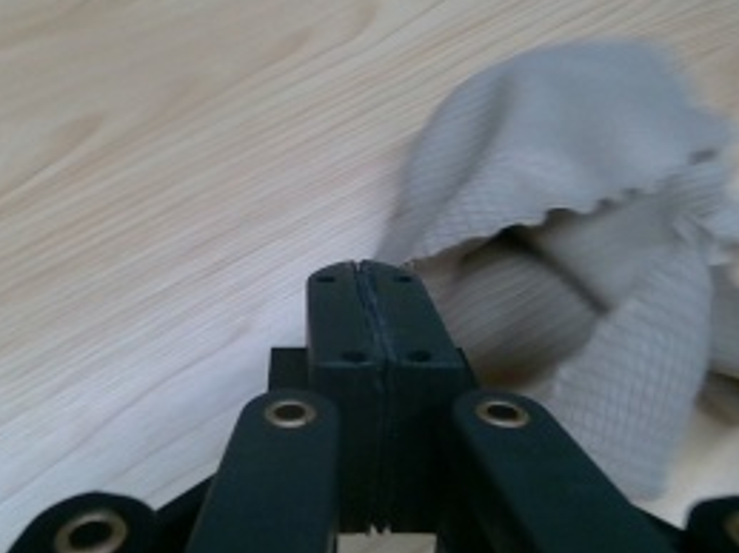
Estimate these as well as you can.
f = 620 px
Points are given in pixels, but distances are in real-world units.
As the crow flies, the spot at pixel column 261, row 440 to the spot at pixel column 340, row 394 is seventeen millimetres.
Between the spot at pixel column 261, row 440 and the spot at pixel column 7, row 306, the greater distance from the camera belongs to the spot at pixel column 7, row 306.
From where the picture was taken, the spot at pixel column 75, row 329 is about one hundred fifty-six millimetres away.
From the camera, the spot at pixel column 258, row 332 is more distant than the spot at pixel column 340, row 394 by eighty-one millimetres.
The distance from the camera to the spot at pixel column 666, row 403 is one hundred twenty-five millimetres.
The distance from the camera to the spot at pixel column 35, row 106 is one hundred ninety-seven millimetres.
